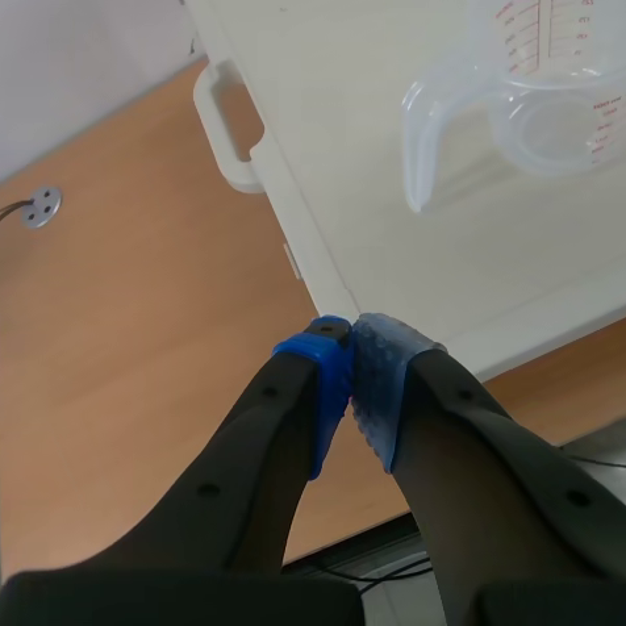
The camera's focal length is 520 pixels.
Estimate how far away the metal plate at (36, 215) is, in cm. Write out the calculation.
Physical size ≈ 7.3 cm
Edge pixels: (24, 224), (58, 189)
Size in pixels = √((58 − 24)² + (224 − 189)²) = 49 px
Distance from the camera = focal length × physical size / size in pixels = 520 × 7.3 / 49 = 77.5 cm
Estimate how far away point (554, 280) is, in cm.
27.4
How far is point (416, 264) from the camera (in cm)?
30.2
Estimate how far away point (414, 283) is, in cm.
29.8
